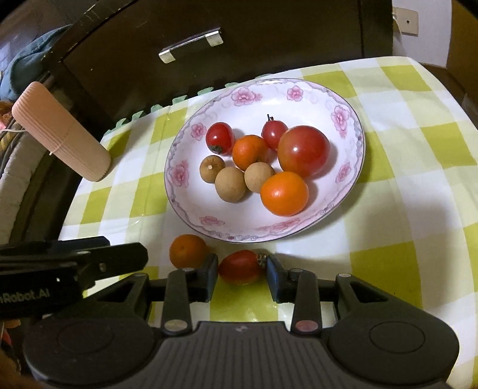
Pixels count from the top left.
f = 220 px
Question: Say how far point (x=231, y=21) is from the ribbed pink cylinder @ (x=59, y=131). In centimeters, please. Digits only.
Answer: 26.0

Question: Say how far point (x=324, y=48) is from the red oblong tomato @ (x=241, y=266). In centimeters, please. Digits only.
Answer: 28.5

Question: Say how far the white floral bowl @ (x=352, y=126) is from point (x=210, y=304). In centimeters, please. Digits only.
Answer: 18.8

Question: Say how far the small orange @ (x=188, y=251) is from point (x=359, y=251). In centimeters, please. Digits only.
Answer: 13.1

